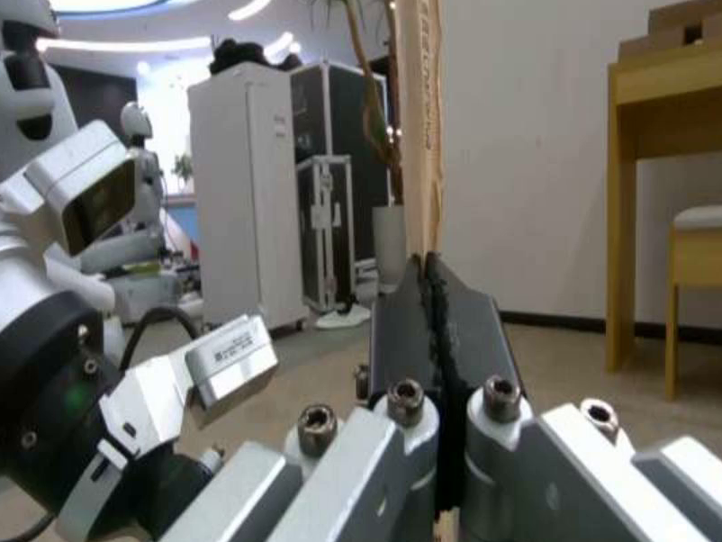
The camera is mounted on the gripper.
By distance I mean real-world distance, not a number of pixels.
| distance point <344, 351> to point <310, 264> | 0.73 m. |
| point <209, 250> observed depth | 2.40 m. |
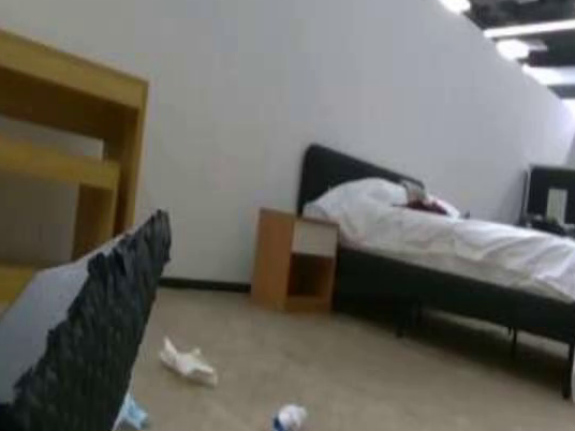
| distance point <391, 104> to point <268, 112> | 1.24 m. |
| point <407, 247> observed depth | 2.92 m. |
